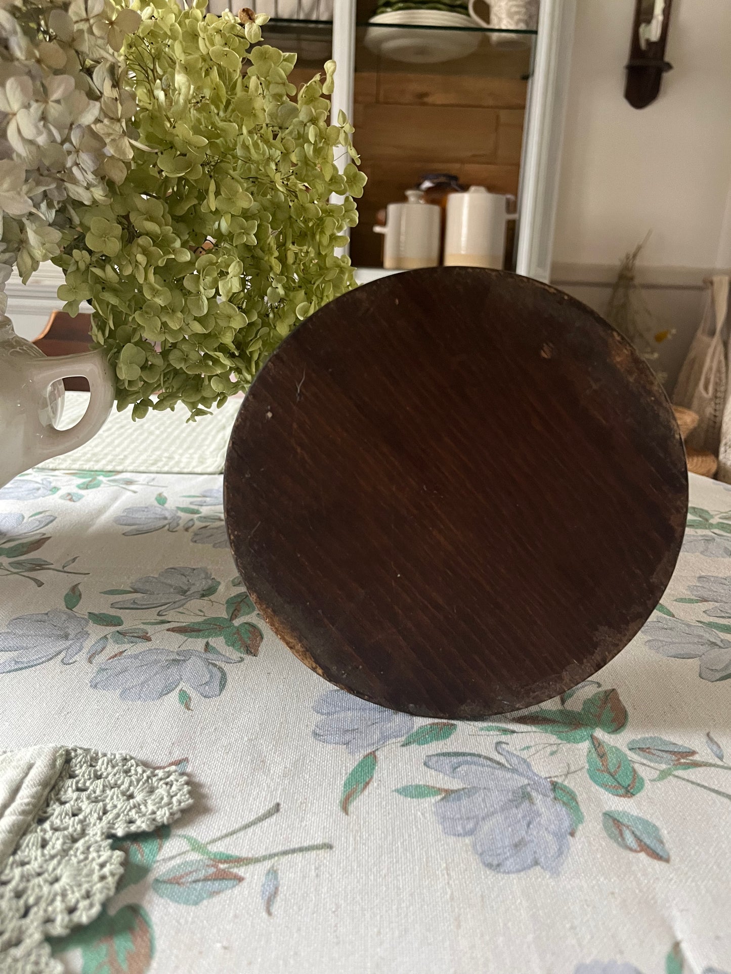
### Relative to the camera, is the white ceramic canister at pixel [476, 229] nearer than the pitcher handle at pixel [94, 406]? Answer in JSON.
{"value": false}

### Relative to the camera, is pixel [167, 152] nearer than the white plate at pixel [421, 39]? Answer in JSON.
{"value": true}

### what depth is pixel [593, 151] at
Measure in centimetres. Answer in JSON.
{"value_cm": 197.7}

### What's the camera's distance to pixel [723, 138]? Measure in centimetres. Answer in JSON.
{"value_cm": 198.0}

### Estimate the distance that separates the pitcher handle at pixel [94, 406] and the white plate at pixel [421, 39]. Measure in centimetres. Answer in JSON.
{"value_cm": 136.7}

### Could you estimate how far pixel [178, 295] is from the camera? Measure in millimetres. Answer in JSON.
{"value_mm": 648}

